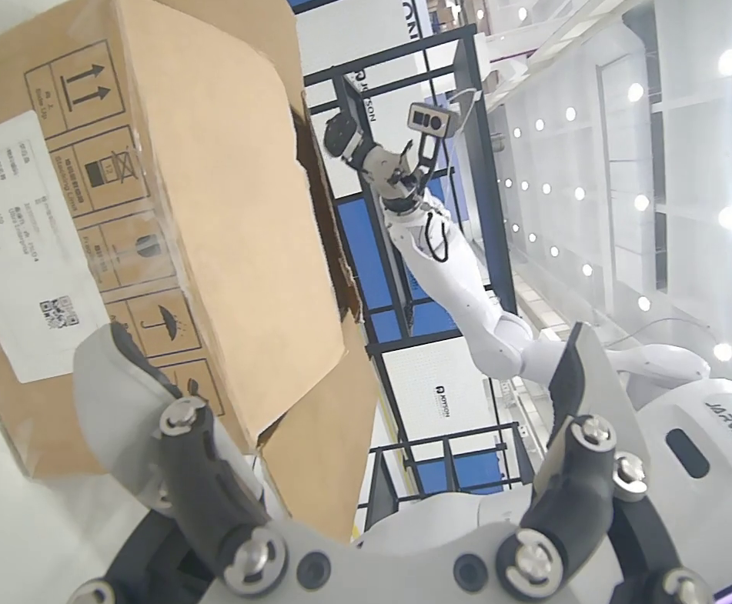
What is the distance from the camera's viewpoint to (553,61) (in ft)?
16.086

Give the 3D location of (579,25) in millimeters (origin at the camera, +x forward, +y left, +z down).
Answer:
(3970, -2454, -3205)

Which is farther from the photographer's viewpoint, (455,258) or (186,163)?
(455,258)

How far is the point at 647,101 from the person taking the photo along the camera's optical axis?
396.0 centimetres

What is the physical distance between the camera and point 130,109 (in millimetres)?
163

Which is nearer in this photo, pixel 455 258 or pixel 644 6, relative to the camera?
pixel 455 258

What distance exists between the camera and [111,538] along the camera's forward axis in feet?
0.882

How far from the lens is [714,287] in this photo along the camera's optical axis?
3.936 meters

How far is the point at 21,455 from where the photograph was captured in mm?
219

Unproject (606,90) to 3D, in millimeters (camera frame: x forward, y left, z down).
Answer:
(4359, -3023, -2684)

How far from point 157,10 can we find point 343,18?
3207 mm

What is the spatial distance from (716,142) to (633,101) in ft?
3.523

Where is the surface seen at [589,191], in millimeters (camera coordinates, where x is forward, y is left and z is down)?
(5027, -3208, -1585)

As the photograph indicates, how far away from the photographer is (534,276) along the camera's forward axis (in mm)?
6170

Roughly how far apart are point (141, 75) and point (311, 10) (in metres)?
3.295

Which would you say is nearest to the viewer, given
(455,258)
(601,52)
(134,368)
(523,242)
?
(134,368)

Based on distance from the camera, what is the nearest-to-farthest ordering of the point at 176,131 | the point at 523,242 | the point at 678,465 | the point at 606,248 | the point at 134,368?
the point at 134,368
the point at 176,131
the point at 678,465
the point at 606,248
the point at 523,242

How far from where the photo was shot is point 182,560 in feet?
0.260

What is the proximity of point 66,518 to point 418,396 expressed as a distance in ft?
11.052

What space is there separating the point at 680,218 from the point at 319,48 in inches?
174.85

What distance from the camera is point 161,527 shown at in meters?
0.081

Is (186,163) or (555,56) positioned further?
(555,56)

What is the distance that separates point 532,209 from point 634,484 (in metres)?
6.602
